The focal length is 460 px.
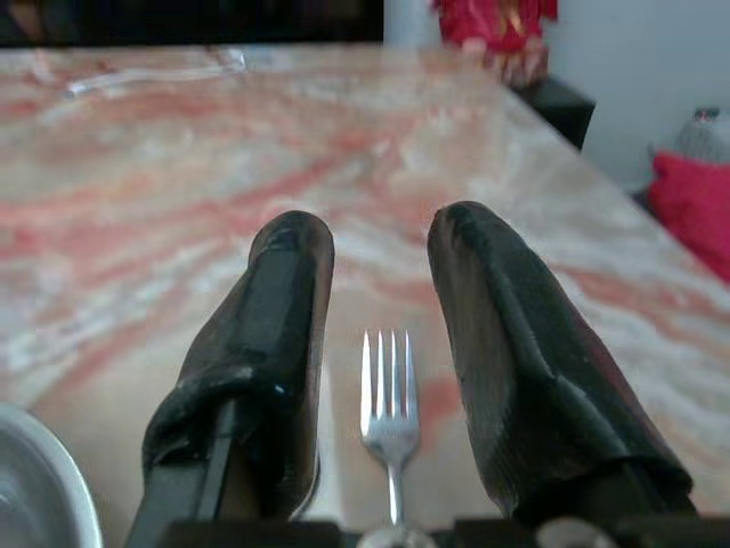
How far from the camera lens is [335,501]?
16.5 cm

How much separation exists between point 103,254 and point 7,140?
238 mm

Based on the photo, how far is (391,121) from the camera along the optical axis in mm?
457

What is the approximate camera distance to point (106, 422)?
0.623 ft

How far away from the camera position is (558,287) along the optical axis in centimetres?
7.0

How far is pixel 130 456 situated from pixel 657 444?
7.16 inches

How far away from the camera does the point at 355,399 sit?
0.654 ft

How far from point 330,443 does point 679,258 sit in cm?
25.1

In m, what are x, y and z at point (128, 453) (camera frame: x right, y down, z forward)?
(-0.092, 0.072, 0.179)

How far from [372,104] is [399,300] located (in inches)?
12.61

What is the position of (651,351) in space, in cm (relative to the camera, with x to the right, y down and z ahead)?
(14.4, 3.9, 22.5)

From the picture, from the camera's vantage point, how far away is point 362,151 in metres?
0.400

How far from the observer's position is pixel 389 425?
0.189 m

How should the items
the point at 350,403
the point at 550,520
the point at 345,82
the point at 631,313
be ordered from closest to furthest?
the point at 550,520, the point at 350,403, the point at 631,313, the point at 345,82

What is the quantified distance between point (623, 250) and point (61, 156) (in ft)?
1.460

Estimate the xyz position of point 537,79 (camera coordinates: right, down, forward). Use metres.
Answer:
(0.431, -0.470, 1.109)

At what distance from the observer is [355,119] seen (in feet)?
1.515

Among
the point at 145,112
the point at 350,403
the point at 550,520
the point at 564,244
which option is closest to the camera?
the point at 550,520

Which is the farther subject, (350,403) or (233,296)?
(350,403)

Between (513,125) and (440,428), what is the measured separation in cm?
36.2

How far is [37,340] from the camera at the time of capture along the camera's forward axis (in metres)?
0.225

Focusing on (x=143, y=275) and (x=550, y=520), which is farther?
(x=143, y=275)

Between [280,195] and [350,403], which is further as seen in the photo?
[280,195]
